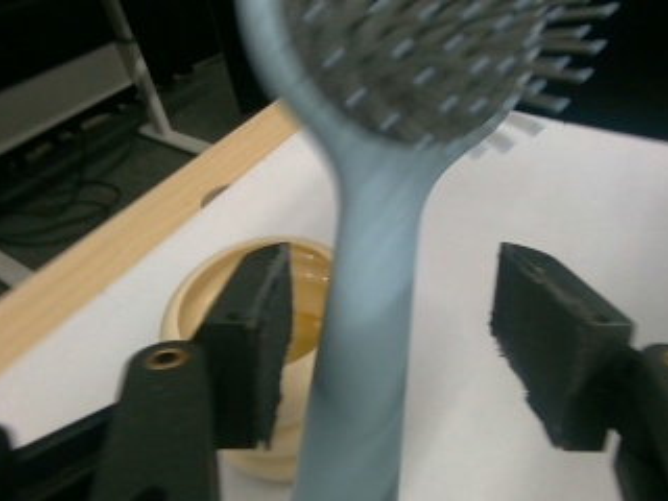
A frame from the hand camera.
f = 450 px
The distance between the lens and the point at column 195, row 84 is 2.178m.
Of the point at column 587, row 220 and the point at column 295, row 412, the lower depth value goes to the point at column 295, row 412.
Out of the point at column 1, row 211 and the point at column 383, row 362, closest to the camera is the point at column 383, row 362.
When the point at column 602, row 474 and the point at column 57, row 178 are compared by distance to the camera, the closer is the point at column 602, row 474.
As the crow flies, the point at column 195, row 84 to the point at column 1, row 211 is 1.002m.
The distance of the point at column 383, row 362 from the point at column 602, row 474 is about 0.201m.
